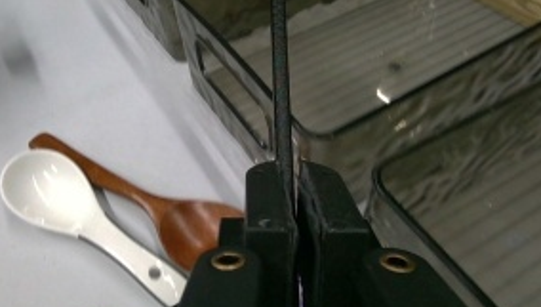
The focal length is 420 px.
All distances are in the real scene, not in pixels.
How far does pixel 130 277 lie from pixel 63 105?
0.506ft

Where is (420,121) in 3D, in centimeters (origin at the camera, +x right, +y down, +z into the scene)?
(6.9, -1.5, 19.7)

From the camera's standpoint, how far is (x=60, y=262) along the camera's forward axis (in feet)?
0.715

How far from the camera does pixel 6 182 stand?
0.229 metres

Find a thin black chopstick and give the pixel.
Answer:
(279,58)

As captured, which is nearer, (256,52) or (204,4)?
(204,4)

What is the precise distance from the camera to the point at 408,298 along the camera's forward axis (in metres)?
0.061

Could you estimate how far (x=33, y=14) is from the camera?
37.9 cm

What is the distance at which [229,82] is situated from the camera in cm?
24.0

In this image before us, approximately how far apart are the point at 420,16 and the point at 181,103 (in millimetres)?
205

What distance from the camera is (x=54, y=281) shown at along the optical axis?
0.211m

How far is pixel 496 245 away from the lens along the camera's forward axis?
0.702ft

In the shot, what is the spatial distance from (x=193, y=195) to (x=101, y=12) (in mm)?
231

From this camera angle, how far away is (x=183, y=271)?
0.207 meters

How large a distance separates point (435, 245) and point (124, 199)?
0.575ft

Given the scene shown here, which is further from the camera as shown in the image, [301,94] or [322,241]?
[301,94]

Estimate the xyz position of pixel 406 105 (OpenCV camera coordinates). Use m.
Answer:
(0.057, -0.020, 0.180)

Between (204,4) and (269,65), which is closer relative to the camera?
(204,4)
